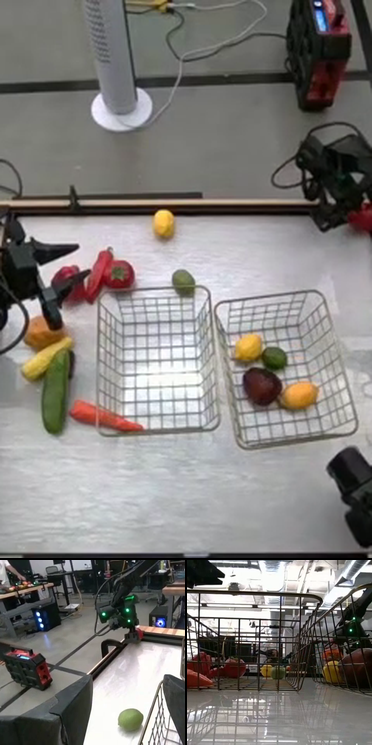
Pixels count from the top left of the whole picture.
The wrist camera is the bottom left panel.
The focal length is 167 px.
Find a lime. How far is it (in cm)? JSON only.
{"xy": [130, 719], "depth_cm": 38.1}
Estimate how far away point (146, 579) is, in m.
4.45
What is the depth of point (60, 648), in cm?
278.6
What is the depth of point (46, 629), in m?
3.53
